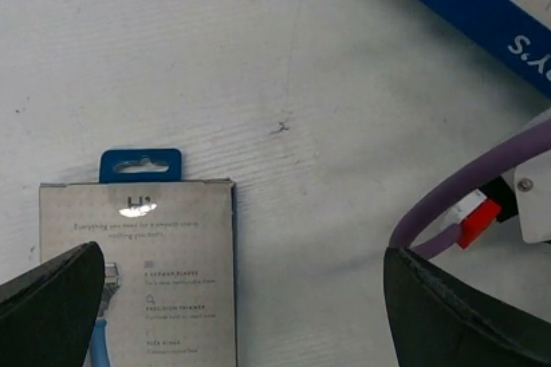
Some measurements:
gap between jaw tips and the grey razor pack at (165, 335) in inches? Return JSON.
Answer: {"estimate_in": 6.8}
